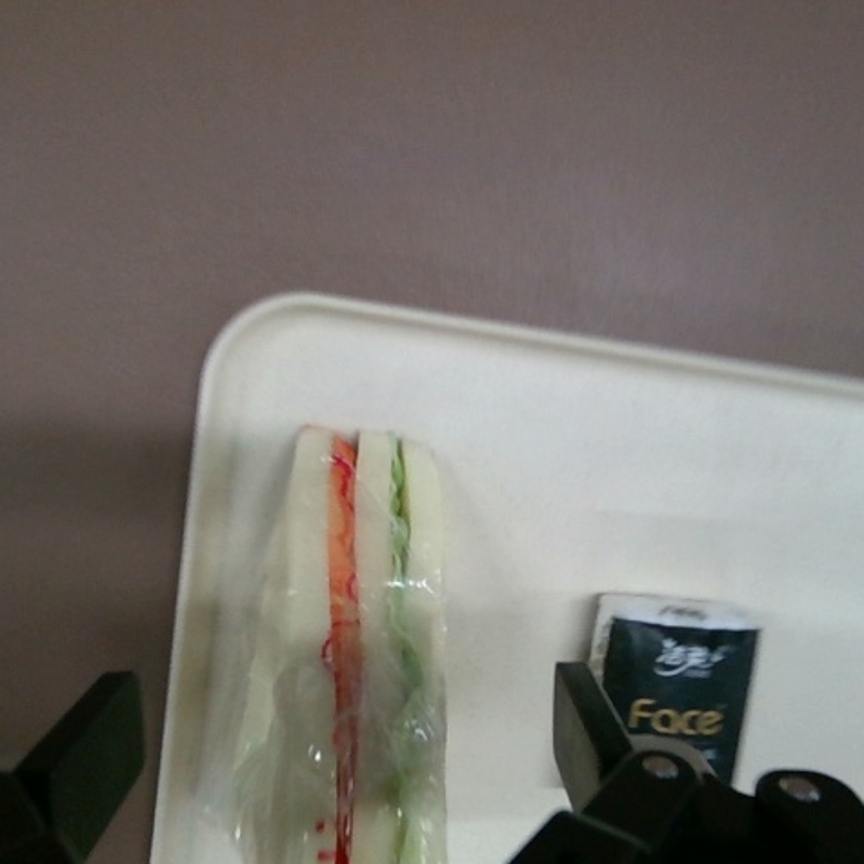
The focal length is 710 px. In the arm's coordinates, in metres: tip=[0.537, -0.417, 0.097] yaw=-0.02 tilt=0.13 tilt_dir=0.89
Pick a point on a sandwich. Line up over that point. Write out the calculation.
Sandwich: pixel (359, 637)
Spot straight below the gripper: (396, 610)
Error right in the image ≈ -0.011 m
Error up in the image ≈ -0.006 m
Image right, in the arm's axes = (cos(yaw), sin(yaw)) = (cos(-0.02), sin(-0.02)) = (1.000, -0.020)
Image up, in the arm's axes = (-sin(yaw), cos(yaw)) = (0.020, 1.000)
Move = error right × image right + error up × image up = -0.011 × (1.000, -0.020) + (-0.006) × (0.020, 1.000) = (-0.011, -0.006) m
Goal = tip + move = (0.537, -0.417) + (-0.011, -0.006) = (0.526, -0.423) m
Length of the move = √((-0.011)² + (-0.006)²) = 0.013 m
Lined up before moving (within 0.02 m)? 0.013 < 0.02, so yes
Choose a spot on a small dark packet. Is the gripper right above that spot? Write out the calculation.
Small dark packet: pixel (681, 688)
Spot straight below the gripper: (396, 610)
Error right in the image ≈ 0.099 m
Error up in the image ≈ -0.039 m
Image right, in the arm's axes = (cos(yaw), sin(yaw)) = (cos(-0.02), sin(-0.02)) = (1.000, -0.020)
Image up, in the arm's axes = (-sin(yaw), cos(yaw)) = (0.020, 1.000)
Move = error right × image right + error up × image up = 0.099 × (1.000, -0.020) + (-0.039) × (0.020, 1.000) = (0.098, -0.041) m
Goal = tip + move = (0.537, -0.417) + (0.098, -0.041) = (0.635, -0.458) m
Length of the move = √(0.098² + (-0.041)²) = 0.106 m
Lined up (within 0.02 m)? 0.106 ≥ 0.02, so no
